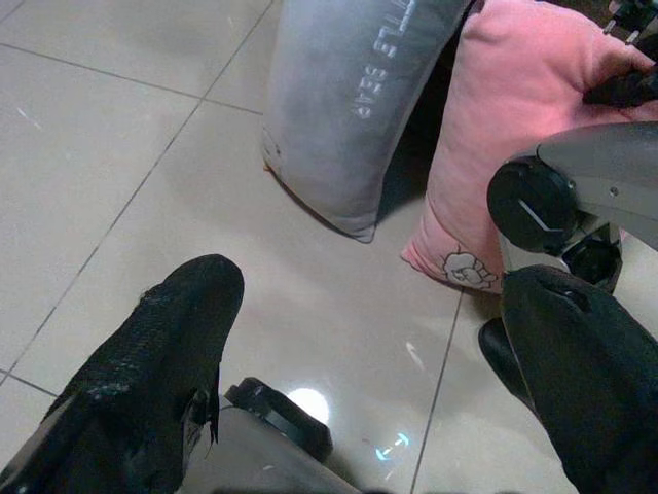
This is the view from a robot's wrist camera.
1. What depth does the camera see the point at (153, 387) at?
Around 62 millimeters.
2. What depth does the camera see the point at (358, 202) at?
Around 644 millimeters.
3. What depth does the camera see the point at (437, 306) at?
Around 628 millimeters.
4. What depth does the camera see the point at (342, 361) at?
Around 595 millimeters.
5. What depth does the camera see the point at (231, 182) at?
Around 714 millimeters.
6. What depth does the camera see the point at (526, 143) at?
Around 431 millimeters.
